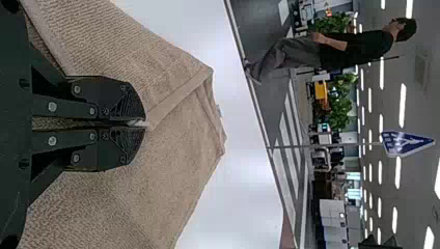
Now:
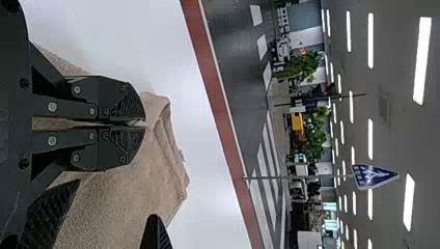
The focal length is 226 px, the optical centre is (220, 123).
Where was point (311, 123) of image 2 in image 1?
[336, 92]
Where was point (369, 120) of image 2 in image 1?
[402, 85]
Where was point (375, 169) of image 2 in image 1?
[407, 136]
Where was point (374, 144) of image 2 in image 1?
[406, 111]
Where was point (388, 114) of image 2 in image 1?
[425, 77]
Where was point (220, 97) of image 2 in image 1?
hidden
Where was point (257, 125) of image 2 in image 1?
[279, 94]
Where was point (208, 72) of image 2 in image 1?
hidden
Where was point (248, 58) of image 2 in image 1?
[269, 24]
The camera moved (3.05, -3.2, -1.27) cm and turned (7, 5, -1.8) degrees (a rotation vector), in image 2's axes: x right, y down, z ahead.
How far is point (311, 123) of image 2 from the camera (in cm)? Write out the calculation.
Match in image 1: (336, 92)
Lens distortion: small
With the camera's turn undone = (336, 92) rotated by (-7, -5, 1.8) degrees = (312, 124)
Parallax in x = 312 - 311 = 1 px, too small to triangulate
Depth: about 1070.0 cm
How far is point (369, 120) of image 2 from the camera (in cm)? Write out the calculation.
Match in image 1: (402, 85)
Lens distortion: small
With the camera's turn undone = (402, 85) rotated by (-7, -5, 1.8) degrees = (370, 119)
Parallax in x = 370 - 369 = 1 px, too small to triangulate
Depth: about 607.9 cm
